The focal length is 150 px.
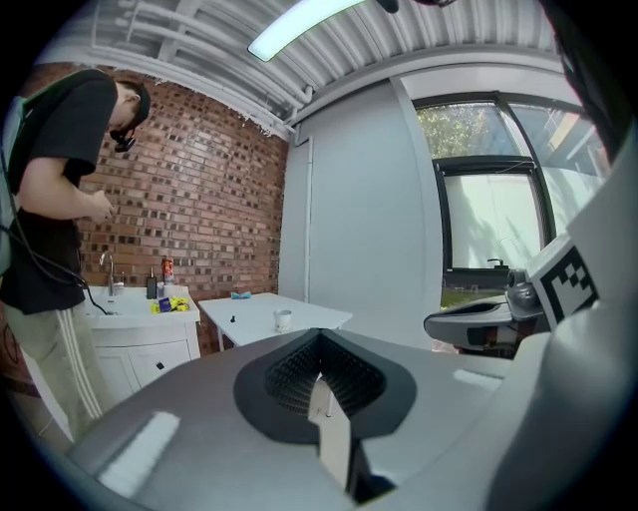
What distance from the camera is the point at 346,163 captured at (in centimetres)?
109.6

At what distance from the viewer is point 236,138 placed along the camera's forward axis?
108.2 cm

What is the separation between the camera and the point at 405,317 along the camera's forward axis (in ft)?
2.599

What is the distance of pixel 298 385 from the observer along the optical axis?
0.223ft

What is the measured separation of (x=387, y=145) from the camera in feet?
2.917

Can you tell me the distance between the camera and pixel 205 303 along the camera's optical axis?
784 millimetres

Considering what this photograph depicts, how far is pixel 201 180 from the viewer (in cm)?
90.7

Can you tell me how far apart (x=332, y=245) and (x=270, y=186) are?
35.50 inches

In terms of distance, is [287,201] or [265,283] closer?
[265,283]

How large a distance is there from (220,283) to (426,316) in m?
1.419

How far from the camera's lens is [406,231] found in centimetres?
82.3

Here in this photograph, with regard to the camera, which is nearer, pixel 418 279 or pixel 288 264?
pixel 418 279

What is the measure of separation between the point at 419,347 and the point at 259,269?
1.370 m

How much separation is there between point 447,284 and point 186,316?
1482 mm

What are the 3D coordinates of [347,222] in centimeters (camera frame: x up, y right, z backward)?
(23.6, 21.8, -107.3)

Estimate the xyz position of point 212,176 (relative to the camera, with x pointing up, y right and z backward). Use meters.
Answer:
(0.621, -0.830, -0.971)

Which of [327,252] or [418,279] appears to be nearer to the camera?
[418,279]

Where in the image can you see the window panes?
(487, 216)
